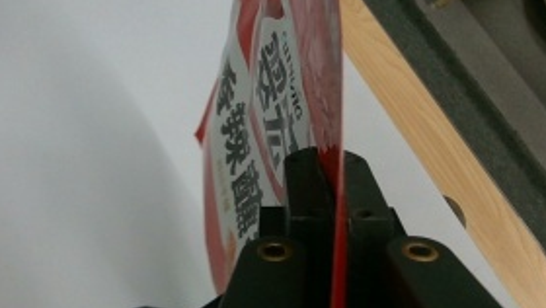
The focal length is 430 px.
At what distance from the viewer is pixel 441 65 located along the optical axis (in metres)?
1.371

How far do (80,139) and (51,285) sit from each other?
0.110 metres

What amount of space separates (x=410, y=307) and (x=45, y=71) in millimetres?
363

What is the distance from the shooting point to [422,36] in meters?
1.400

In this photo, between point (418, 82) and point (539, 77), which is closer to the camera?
point (418, 82)

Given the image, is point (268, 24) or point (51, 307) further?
point (51, 307)

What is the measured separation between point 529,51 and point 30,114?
1679 millimetres

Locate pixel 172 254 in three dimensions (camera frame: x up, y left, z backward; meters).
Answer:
(-0.075, 0.075, -0.318)

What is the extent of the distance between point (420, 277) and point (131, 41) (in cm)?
36.9

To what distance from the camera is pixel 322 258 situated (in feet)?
0.261

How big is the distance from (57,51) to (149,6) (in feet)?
0.306

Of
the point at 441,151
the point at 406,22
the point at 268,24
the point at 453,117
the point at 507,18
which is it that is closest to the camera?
the point at 268,24

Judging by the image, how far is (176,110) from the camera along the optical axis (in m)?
0.366

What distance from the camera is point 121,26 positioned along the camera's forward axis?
384 mm

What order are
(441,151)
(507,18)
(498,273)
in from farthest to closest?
1. (507,18)
2. (441,151)
3. (498,273)

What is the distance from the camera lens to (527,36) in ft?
5.113

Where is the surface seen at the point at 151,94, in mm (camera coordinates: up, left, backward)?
(51, 104, -365)

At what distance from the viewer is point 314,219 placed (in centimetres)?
7.9

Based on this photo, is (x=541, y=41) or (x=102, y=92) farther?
(x=541, y=41)

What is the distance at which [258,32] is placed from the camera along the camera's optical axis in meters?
0.158

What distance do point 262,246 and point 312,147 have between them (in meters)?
0.040

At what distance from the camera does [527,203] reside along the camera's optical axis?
1.243 meters

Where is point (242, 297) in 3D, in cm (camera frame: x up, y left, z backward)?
(-2.1, 0.4, -6.2)
